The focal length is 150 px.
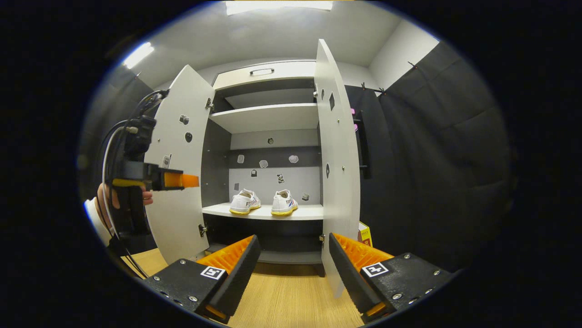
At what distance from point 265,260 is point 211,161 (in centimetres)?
53.7

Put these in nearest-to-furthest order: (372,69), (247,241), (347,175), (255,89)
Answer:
(247,241)
(347,175)
(255,89)
(372,69)

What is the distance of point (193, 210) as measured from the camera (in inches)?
17.07

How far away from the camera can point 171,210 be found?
0.317 meters

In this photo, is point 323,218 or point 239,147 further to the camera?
point 239,147

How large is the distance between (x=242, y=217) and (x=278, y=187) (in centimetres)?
32.2

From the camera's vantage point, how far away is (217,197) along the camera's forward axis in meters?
0.643

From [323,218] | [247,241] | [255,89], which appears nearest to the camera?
[247,241]

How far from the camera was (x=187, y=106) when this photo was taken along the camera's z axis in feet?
1.226

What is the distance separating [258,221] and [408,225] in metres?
0.957

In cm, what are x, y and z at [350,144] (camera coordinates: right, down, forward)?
(9.6, -4.2, 21.9)

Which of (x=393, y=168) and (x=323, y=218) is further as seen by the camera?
(x=393, y=168)

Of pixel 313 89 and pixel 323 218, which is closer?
pixel 323 218

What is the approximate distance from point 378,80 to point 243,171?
2200 millimetres

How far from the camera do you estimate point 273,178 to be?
0.780 m

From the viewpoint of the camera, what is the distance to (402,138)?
2.604ft

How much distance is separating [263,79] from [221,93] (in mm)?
230

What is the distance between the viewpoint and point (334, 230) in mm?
295

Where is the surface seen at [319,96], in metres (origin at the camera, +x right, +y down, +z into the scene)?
(0.096, -0.273, 0.437)

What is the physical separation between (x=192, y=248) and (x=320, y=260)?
0.488 m

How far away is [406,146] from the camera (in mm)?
755

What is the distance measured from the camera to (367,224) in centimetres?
81.0

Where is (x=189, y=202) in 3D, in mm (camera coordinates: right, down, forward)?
(-369, 144, 420)
